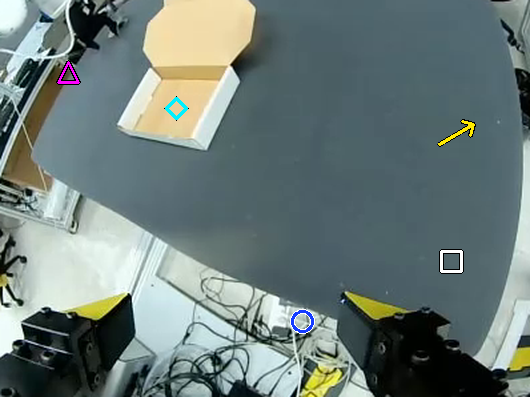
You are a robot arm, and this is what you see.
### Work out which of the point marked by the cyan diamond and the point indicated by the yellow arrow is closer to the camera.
The point indicated by the yellow arrow is nearer.

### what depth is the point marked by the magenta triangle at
Roughly 128.7 cm.

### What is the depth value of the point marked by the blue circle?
Maybe 98.5 cm.

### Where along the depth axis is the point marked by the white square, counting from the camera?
27.4 cm from the camera.

